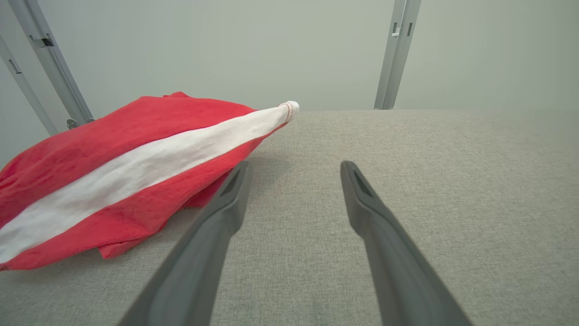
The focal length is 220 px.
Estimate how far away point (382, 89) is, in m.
0.725
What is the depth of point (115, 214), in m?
0.183
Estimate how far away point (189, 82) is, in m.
0.691
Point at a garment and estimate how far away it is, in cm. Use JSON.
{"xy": [97, 184], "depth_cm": 17.1}
